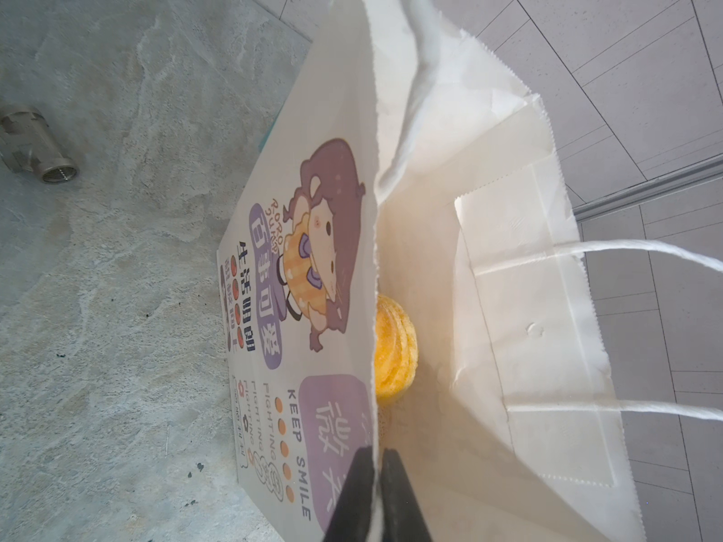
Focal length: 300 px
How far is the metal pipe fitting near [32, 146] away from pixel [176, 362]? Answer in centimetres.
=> 18.5 cm
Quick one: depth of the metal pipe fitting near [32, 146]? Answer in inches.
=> 9.4 in
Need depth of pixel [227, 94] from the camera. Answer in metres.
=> 0.352 m
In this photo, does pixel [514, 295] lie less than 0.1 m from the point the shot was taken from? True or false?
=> false
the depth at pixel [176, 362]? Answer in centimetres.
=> 27.1 cm
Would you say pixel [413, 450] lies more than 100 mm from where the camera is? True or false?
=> true
